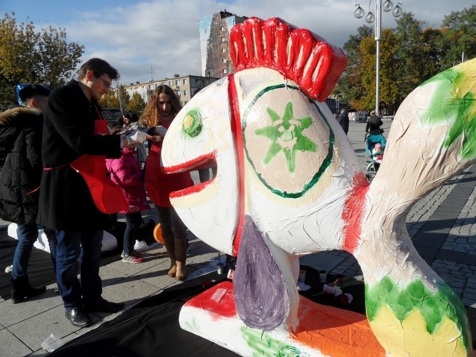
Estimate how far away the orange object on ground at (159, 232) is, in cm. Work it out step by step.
Edge pixels: (157, 223), (162, 244)
Actual size ~ 24.0 cm
Size in the image = sqrt((162 - 157)**2 + (244 - 223)**2) = 22 px
Focal length ~ 340 px
Distance from the camera = focal length * actual size / size in the image = 340 * 24.0 / 22 = 370.9 cm
